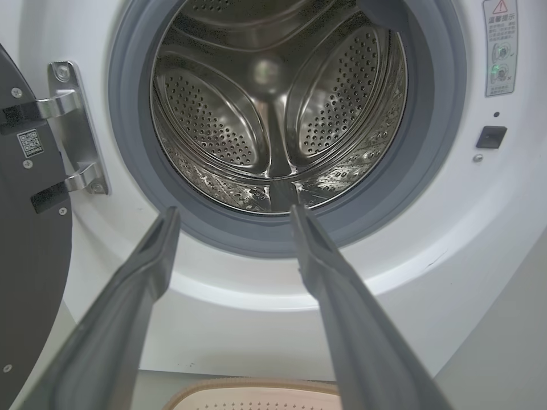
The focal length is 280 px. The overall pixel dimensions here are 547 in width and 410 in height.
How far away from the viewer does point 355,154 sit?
67.2cm

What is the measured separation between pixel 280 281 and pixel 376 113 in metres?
0.458

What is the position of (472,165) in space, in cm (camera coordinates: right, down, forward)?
(20.5, -4.1, 31.2)

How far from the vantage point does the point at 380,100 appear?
64.7 centimetres

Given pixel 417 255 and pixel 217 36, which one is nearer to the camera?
pixel 417 255

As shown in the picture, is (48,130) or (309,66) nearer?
(48,130)

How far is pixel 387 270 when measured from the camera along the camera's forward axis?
39.0cm

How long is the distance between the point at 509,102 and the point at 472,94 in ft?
0.123

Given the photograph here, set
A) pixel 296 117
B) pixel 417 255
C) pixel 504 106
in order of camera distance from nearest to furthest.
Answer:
pixel 504 106
pixel 417 255
pixel 296 117

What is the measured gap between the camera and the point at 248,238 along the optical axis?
1.189ft

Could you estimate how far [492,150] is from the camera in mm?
302

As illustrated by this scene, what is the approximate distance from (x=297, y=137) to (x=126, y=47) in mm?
489

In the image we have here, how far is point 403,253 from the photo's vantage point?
0.378 meters

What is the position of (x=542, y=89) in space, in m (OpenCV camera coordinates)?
(0.238, -0.103, 0.262)

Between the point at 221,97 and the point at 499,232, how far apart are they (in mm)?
534

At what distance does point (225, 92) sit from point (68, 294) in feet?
1.586

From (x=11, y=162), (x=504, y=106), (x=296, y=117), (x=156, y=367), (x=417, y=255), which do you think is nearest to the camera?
(x=11, y=162)

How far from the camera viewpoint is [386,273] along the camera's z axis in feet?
1.283

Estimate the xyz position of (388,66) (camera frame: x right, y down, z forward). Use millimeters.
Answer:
(243, -294, 617)

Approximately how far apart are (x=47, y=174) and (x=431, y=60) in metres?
0.354

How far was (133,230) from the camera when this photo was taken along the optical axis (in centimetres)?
34.4

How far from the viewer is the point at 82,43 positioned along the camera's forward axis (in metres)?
0.228

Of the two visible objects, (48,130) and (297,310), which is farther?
(297,310)
